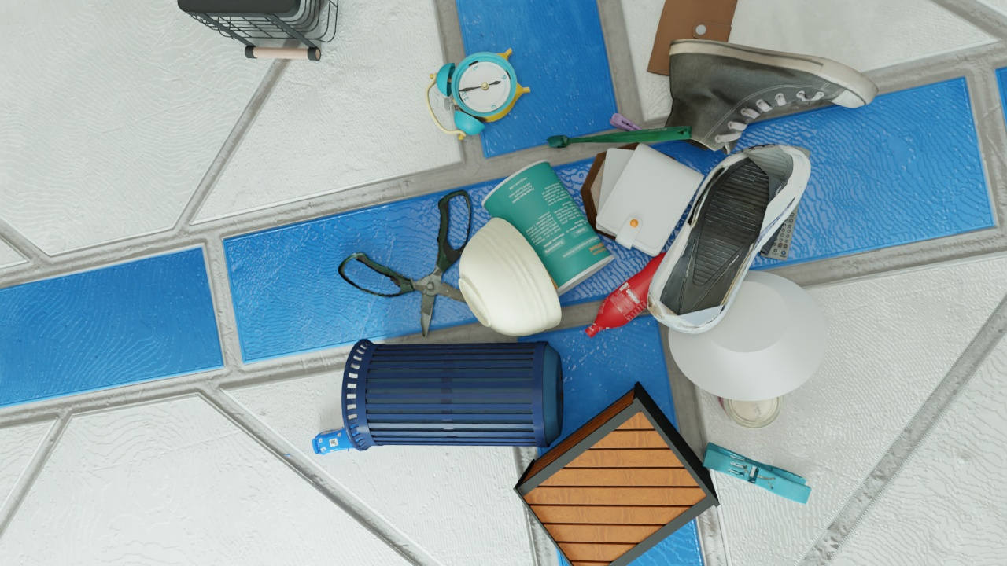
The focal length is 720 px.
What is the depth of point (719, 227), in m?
0.811
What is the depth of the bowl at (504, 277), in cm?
86.1
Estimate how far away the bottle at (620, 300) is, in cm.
89.1
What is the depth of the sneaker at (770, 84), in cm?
83.9
